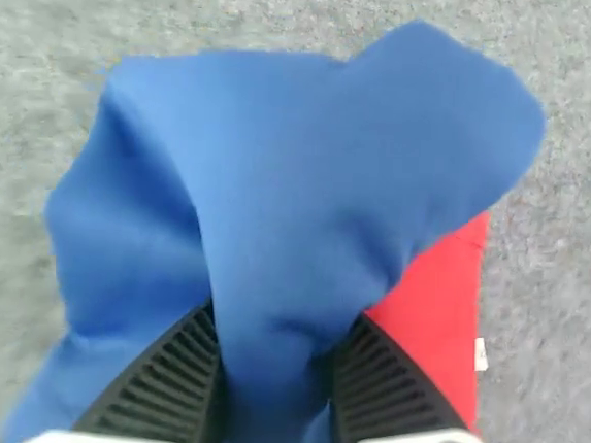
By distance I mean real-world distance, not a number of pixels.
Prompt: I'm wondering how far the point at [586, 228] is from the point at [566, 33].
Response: 4.9 in.

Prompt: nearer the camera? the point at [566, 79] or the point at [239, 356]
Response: The point at [239, 356].

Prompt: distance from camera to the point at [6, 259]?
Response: 7.3 in.

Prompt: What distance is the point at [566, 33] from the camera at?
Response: 11.2 in.

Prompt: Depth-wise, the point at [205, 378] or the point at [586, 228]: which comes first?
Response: The point at [205, 378].

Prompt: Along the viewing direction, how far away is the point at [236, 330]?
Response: 4.2 in.

